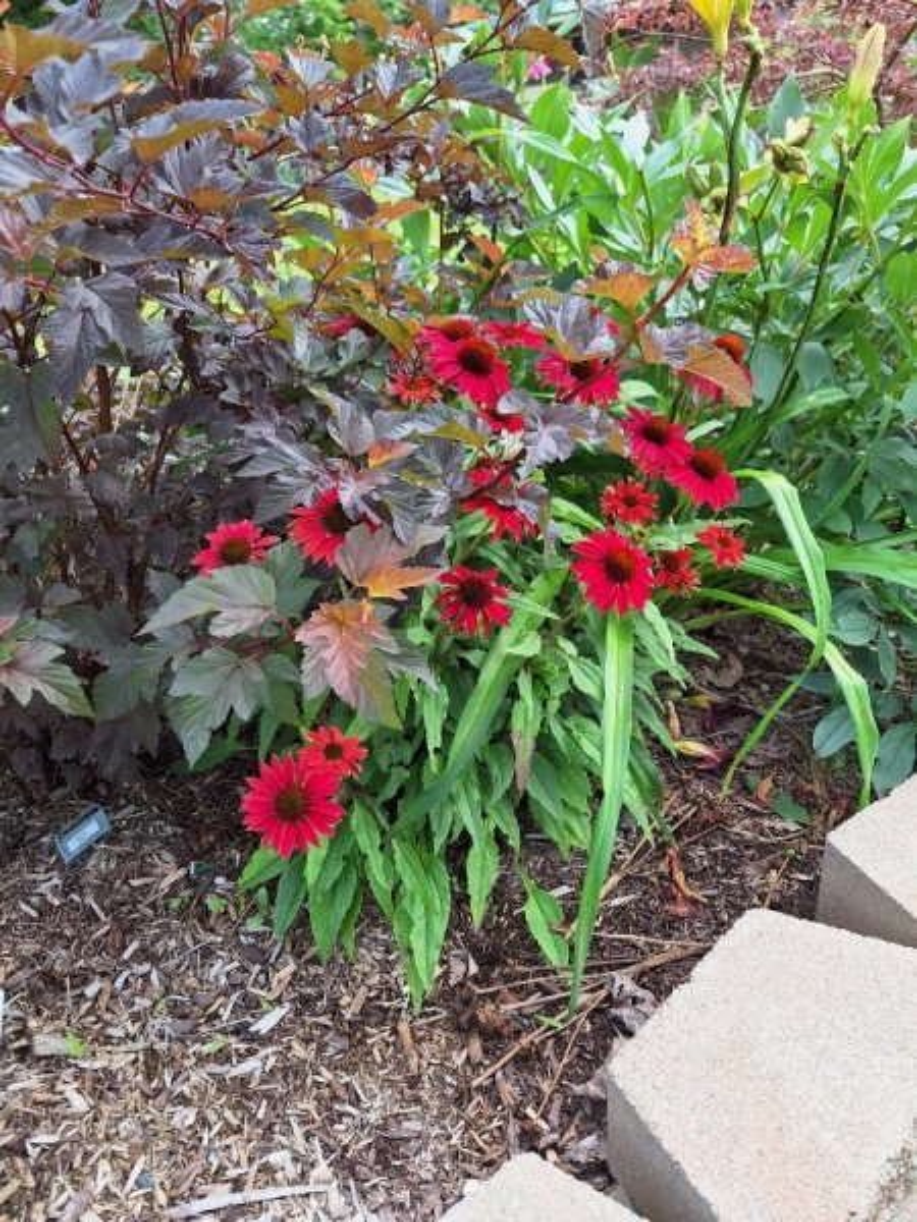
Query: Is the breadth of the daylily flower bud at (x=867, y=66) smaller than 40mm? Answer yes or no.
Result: Yes.
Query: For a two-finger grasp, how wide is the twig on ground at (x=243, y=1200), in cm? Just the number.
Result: 0.9
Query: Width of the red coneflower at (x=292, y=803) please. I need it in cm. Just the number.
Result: 7.2
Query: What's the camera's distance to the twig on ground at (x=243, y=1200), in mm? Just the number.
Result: 1341
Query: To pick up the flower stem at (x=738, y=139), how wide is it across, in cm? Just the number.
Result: 1.1
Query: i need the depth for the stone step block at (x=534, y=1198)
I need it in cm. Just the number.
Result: 124.7
